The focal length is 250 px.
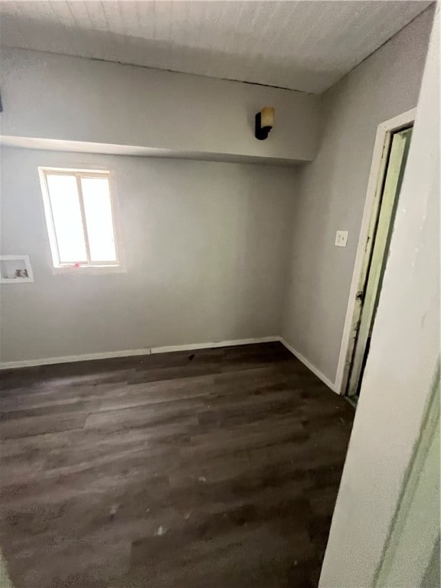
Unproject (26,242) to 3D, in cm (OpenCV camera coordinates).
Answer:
(-163, -43, 209)

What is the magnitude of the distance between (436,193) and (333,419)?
6.13ft

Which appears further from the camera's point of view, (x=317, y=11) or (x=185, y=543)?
(x=317, y=11)

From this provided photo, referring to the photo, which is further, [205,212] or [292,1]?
[205,212]

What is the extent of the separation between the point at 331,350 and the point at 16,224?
283 cm

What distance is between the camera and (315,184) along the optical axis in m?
2.24

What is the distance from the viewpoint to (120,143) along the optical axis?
5.98 feet

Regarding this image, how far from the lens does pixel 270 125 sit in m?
1.88

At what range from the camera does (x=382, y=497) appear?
463 millimetres

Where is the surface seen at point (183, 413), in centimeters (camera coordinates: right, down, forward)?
(-27, 88, 183)

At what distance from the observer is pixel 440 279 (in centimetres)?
36

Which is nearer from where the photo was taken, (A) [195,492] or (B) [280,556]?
(B) [280,556]

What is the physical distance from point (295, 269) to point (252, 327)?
0.81m

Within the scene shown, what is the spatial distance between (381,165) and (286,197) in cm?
99

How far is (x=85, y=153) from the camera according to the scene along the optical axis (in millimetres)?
2061

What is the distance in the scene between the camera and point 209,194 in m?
2.37

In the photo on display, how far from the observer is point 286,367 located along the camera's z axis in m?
2.45

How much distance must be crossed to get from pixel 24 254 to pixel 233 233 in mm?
1849

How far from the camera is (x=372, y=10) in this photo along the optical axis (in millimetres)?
1284

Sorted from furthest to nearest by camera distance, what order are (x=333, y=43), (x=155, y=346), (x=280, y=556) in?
(x=155, y=346) > (x=333, y=43) > (x=280, y=556)

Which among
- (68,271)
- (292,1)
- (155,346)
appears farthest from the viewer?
(155,346)

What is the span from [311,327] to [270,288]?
2.05 feet

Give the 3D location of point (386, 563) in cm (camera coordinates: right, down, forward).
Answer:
(31, 51, 47)
